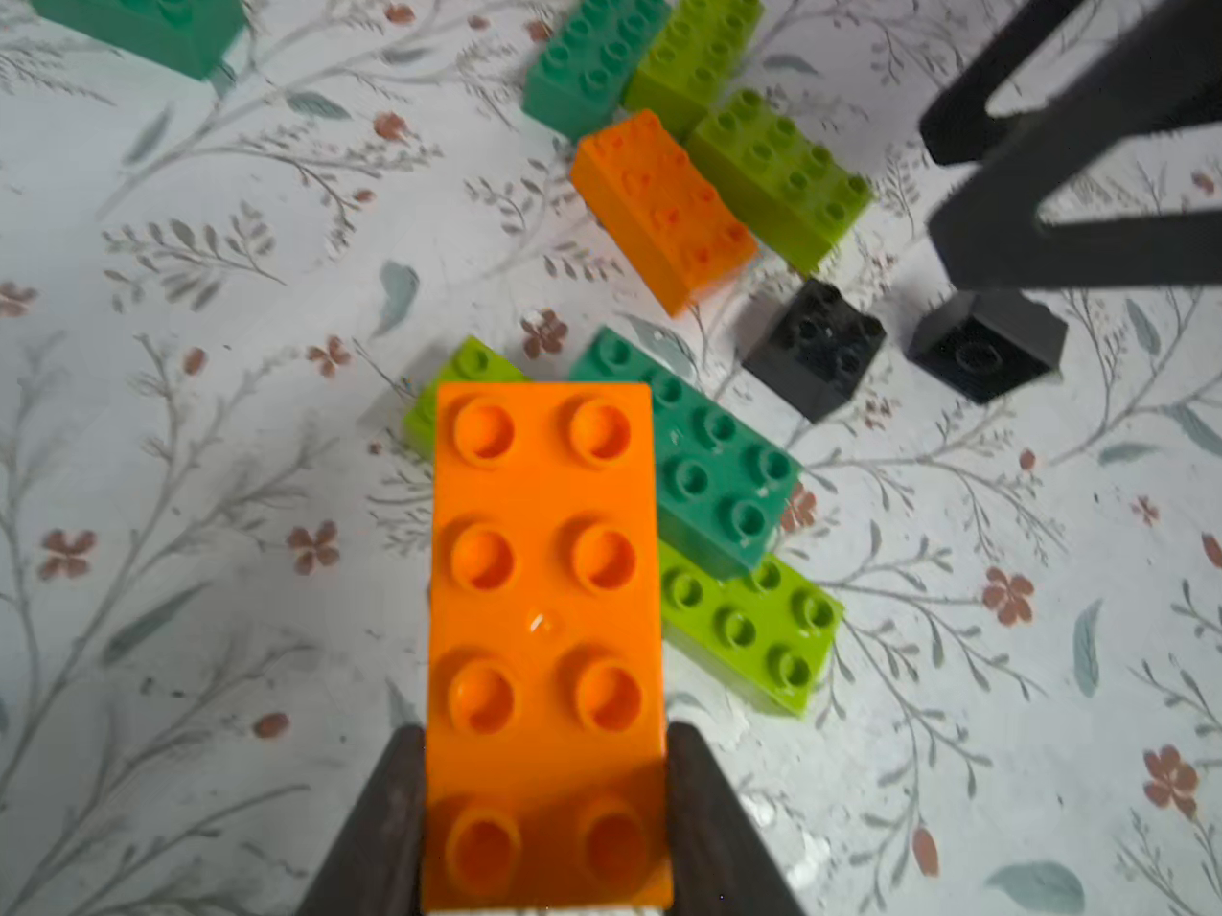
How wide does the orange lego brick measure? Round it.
3 cm

